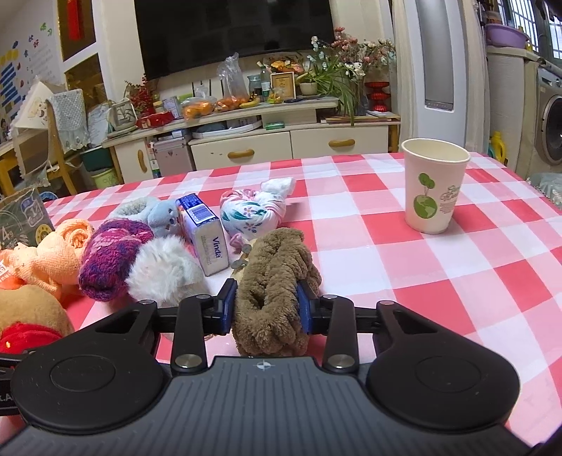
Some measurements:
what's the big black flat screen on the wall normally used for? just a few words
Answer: watching shows and videos
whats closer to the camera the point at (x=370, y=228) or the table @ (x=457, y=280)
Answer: The table @ (x=457, y=280) is closer.
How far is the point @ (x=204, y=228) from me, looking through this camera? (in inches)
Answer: Somewhere near 7.9 in.
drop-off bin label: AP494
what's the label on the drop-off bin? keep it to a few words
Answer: AP494
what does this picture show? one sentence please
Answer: a black gripper is holding a fuzzy brown object over a checkered tablecloth, with soft toys, a small box and a paper cup around it and a living room behind.
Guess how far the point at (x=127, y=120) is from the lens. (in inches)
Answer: 54.9 in, roughly.
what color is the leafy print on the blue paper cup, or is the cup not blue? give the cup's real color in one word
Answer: cream
